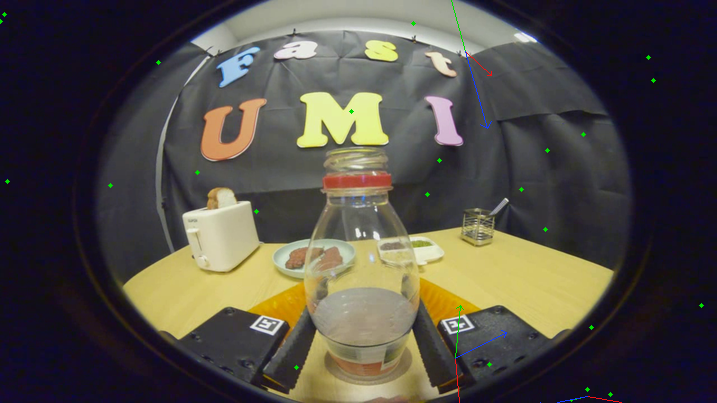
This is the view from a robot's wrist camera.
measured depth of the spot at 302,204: 60 centimeters
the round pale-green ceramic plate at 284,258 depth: 38 centimeters
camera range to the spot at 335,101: 61 centimeters
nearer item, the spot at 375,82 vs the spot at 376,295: the spot at 376,295
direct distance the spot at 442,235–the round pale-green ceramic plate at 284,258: 49 centimeters
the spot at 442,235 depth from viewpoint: 57 centimeters
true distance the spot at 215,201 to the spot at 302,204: 30 centimeters
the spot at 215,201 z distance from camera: 34 centimeters
